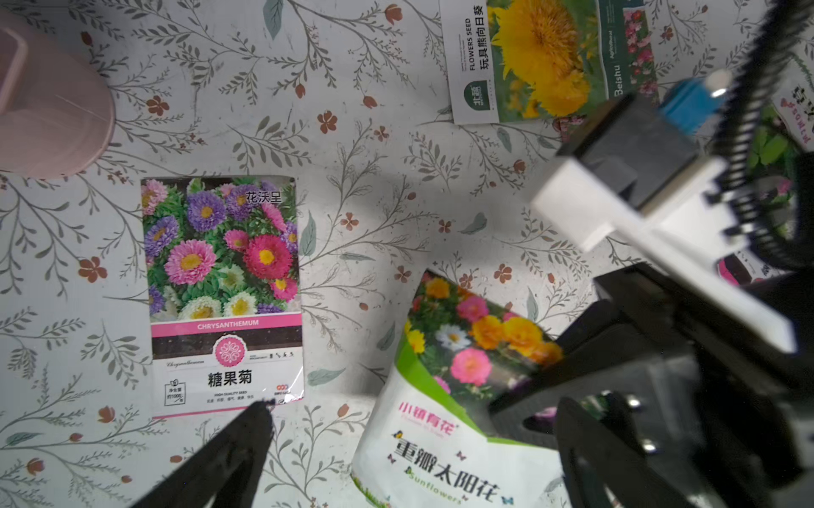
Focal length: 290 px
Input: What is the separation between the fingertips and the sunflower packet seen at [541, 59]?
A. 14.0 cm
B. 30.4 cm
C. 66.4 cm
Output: B
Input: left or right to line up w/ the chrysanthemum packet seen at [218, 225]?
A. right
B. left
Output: B
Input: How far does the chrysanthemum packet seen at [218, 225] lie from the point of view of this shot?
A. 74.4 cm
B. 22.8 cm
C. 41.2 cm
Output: B
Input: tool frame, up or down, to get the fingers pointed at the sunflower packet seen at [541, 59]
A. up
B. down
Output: A
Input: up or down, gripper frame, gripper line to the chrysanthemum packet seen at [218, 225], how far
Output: 0.4 cm up
